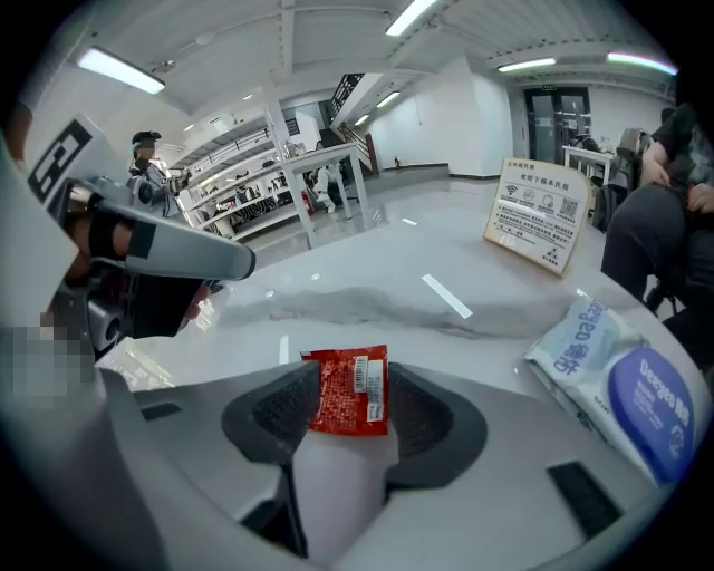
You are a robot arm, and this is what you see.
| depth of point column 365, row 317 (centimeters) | 15.2 |
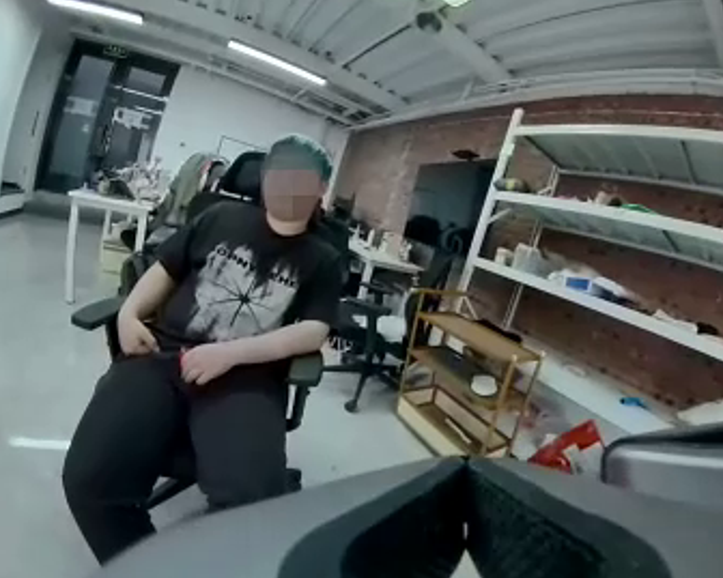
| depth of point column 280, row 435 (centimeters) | 76.5 |
